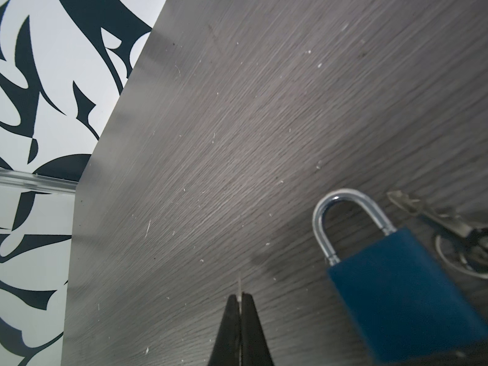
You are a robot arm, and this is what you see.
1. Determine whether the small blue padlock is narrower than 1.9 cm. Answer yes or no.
No.
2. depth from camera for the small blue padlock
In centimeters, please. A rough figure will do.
Somewhere near 7 cm.
